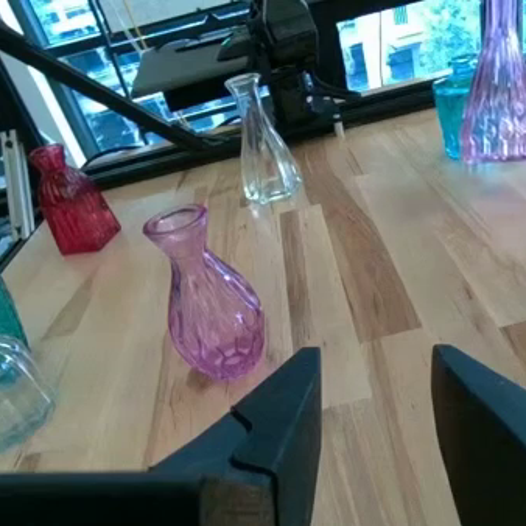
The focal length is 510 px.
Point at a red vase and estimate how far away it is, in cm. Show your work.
Pixel: (83, 224)
Edge pixels: (37, 150), (96, 249)
Span in pixels = √((96 - 37)² + (249 - 150)²) = 115 px
Real span ≈ 11.5 cm
Depth = focal length · real span / span in pixels = 510 · 11.5 / 115 = 51.0 cm
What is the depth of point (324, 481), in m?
0.257
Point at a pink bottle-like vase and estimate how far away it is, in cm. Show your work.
Pixel: (215, 308)
Edge pixels: (185, 205), (231, 378)
Span in pixels = √((231 - 185)² + (378 - 205)²) = 179 px
Real span ≈ 11.2 cm
Depth = focal length · real span / span in pixels = 510 · 11.2 / 179 = 31.9 cm
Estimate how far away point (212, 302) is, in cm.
30.4
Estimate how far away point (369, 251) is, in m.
0.432
